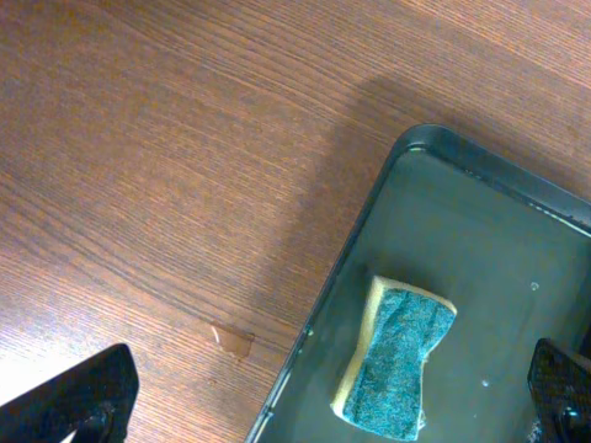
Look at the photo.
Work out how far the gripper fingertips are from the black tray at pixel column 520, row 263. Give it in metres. 0.230 m from the fingertips.
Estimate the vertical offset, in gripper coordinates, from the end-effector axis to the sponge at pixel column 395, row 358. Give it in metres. The gripper should go 0.113 m down.
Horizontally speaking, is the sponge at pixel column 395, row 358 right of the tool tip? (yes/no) yes
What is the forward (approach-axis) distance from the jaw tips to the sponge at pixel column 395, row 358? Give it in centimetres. Approx. 11.5 cm.
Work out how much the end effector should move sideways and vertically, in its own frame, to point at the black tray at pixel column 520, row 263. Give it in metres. Move 0.132 m right and 0.079 m down.
